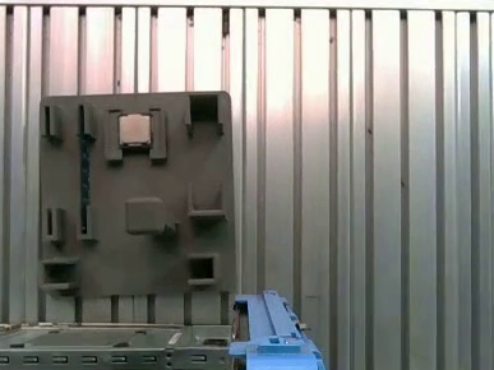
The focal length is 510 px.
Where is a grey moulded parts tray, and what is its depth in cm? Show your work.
Pixel: (135, 165)
Opposite edges: (133, 95), (139, 294)
Apparent size = √((139 - 133)² + (294 - 95)²) = 199 px
Physical size ≈ 21.6 cm
Distance = focal length × physical size / apparent size = 510 × 21.6 / 199 = 55.4 cm
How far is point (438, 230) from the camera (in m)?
0.562
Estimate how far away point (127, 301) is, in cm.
55.4
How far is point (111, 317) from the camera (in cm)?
55.4
